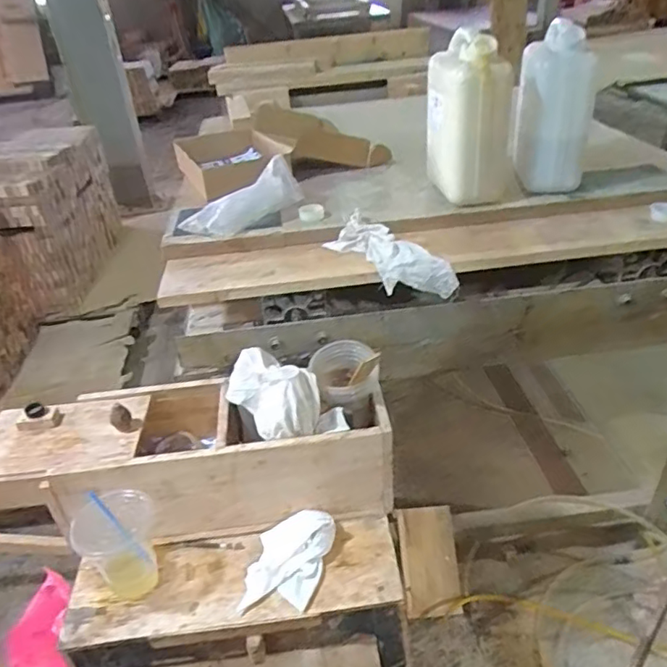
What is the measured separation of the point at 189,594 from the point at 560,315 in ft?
2.628

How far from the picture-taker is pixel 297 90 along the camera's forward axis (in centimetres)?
242.3

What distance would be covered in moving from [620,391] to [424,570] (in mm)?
1030

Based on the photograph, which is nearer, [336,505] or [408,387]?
[336,505]

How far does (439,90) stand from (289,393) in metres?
0.650

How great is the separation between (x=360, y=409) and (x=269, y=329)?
214mm

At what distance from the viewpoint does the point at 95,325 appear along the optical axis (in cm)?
228.8

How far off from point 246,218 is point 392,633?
74.7 centimetres

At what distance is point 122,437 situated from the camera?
2.879 feet

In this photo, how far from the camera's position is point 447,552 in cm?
136.7

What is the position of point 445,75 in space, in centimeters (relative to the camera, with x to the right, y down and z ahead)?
(20.5, -47.3, 103.3)

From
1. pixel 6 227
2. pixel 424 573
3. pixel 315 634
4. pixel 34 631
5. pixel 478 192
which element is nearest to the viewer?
pixel 315 634

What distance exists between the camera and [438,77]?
3.446 ft

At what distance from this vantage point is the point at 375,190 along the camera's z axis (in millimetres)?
1214

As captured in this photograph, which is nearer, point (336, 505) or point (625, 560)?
point (336, 505)

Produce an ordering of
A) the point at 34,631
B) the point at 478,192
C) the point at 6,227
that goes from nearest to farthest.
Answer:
the point at 34,631 < the point at 478,192 < the point at 6,227

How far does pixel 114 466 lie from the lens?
0.834m

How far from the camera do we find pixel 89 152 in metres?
2.301

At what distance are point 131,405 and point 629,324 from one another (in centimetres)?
93.4

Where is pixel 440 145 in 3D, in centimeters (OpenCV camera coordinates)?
(21.7, -38.0, 113.9)

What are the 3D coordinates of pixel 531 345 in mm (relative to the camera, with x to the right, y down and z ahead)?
(386, 24, 1095)

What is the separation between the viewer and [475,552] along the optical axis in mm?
1482

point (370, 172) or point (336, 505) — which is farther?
point (370, 172)
